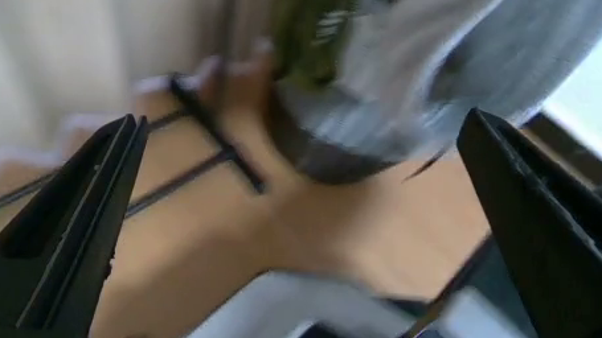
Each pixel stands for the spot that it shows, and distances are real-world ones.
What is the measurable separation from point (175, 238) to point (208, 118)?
1.007 ft

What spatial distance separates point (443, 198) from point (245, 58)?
0.656 meters

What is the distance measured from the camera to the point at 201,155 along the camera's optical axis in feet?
3.394

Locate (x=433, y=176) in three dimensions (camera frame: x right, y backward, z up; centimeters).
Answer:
(35.6, -120.1, -1.6)

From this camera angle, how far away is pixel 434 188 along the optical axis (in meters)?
1.183

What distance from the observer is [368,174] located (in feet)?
3.519

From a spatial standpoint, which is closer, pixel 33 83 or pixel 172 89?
pixel 33 83

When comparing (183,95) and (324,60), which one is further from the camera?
(183,95)

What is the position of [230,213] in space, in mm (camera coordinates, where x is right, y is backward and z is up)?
(-161, -981, -98)

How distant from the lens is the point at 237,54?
1.161m

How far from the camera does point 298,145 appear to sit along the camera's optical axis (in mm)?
1014

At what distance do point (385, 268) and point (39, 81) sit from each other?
852mm

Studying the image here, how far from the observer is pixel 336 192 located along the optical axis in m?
1.093

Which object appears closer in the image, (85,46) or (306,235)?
(85,46)

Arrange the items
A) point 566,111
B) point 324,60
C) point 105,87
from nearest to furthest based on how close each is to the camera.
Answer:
point 324,60, point 105,87, point 566,111

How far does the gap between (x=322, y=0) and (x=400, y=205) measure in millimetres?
613

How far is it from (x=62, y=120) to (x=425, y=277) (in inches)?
36.12

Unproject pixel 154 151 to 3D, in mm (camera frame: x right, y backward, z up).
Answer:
(-348, -999, 44)

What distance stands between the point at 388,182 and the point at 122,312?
0.702m

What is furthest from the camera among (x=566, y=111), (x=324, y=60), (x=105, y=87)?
(x=566, y=111)

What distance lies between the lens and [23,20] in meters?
0.722

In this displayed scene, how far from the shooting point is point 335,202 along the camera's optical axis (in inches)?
42.36

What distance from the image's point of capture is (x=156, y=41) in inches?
39.07
